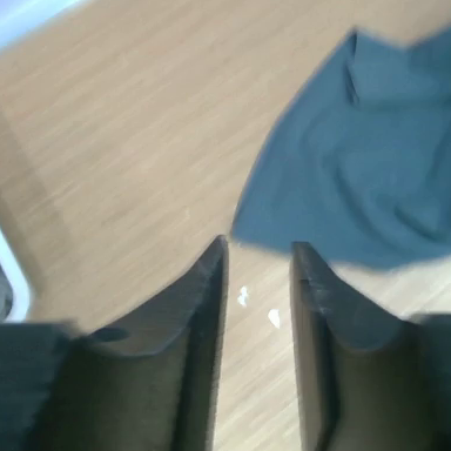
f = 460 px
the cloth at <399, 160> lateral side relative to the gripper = right
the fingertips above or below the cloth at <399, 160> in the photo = below
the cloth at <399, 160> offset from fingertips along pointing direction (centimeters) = 29.0
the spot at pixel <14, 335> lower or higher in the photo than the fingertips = lower
